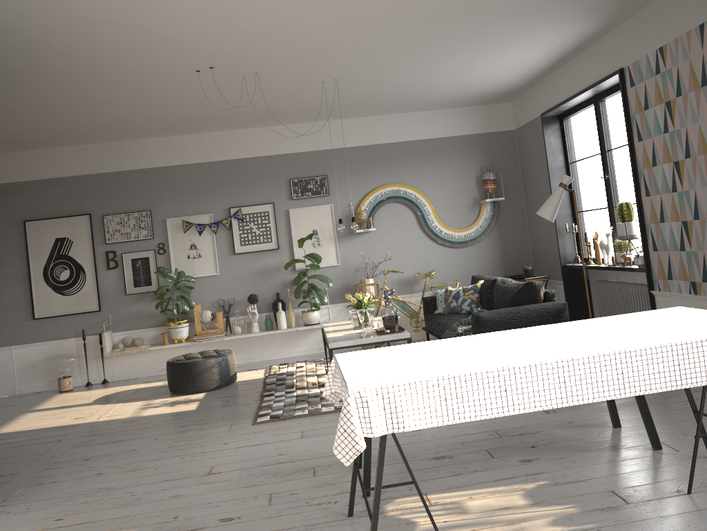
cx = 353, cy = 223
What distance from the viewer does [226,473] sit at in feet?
12.5

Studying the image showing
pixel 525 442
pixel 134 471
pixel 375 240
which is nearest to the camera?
pixel 525 442

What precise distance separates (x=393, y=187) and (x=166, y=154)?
2965 millimetres

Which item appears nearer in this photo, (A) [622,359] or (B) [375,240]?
(A) [622,359]

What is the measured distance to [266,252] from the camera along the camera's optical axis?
26.0 ft

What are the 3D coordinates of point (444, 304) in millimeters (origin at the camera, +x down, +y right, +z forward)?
(953, 1080, 7213)

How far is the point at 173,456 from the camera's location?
4.28 meters

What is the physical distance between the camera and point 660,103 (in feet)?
16.7

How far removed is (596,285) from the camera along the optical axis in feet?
22.7

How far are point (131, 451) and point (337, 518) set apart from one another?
86.9 inches

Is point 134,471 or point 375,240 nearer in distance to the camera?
point 134,471

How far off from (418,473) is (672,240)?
3129mm

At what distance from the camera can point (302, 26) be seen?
15.1ft

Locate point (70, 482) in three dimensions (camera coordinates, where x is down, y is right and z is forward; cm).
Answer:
(169, -186, 401)

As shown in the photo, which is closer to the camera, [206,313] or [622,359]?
[622,359]

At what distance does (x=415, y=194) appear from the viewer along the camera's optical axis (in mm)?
8105

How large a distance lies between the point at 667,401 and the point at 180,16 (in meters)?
4.23

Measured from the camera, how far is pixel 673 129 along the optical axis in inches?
195

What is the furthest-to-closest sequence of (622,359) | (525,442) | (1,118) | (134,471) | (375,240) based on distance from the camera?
1. (375,240)
2. (1,118)
3. (134,471)
4. (525,442)
5. (622,359)

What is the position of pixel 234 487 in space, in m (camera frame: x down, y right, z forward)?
(1.54, -0.69, 3.56)

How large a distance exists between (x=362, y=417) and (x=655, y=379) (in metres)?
1.15

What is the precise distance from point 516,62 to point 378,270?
3.16 m

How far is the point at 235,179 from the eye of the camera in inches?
312
